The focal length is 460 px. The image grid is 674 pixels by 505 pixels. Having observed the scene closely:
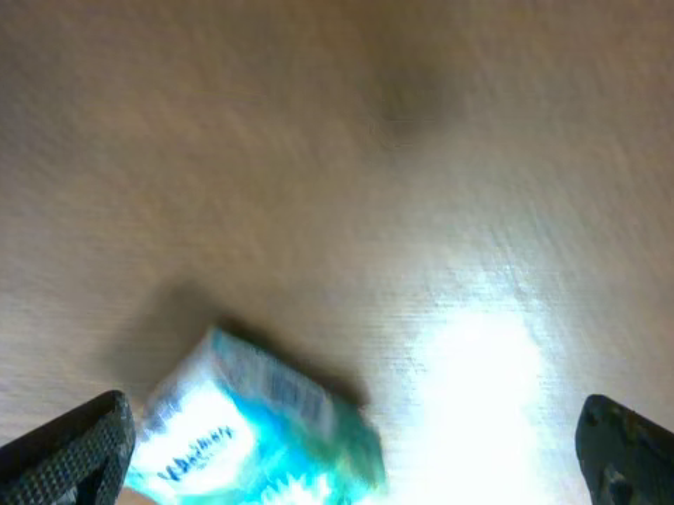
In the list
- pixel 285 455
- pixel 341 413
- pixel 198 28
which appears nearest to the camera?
pixel 198 28

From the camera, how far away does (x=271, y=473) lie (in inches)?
5.45

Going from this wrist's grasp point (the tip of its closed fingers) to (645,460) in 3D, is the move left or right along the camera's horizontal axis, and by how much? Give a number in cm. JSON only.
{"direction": "right", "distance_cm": 4.7}

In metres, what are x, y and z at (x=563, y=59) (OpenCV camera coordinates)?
(0.062, -0.053, 0.122)

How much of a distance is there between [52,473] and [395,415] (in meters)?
0.125

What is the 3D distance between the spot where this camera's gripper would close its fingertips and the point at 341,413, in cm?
6.9

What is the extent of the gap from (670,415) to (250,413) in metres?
0.173

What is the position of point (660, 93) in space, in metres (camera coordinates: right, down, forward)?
(0.093, -0.046, 0.127)

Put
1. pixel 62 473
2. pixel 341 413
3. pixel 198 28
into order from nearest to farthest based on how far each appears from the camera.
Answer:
pixel 62 473 < pixel 198 28 < pixel 341 413

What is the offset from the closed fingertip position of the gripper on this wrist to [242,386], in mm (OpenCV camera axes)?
(-31, 5, 41)

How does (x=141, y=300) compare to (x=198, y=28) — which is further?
(x=141, y=300)

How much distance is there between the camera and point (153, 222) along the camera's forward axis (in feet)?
0.448

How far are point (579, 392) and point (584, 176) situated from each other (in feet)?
0.294

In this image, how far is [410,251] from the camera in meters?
0.145

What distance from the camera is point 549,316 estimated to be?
6.24 inches

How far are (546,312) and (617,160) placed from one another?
5.5cm

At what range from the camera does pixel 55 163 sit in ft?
0.419

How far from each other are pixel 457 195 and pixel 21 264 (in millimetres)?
134

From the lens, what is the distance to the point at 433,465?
0.617 ft

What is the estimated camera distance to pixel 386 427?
17.7 cm

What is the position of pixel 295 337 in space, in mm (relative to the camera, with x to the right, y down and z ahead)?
(-14, 29, 157)

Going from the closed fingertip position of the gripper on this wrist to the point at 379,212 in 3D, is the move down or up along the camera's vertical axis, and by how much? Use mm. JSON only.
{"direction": "up", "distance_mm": 47}

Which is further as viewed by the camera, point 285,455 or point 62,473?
point 285,455

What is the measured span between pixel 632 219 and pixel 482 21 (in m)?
0.081

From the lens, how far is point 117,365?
0.158 m

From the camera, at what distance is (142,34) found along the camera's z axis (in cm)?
11.5

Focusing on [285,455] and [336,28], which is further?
[285,455]
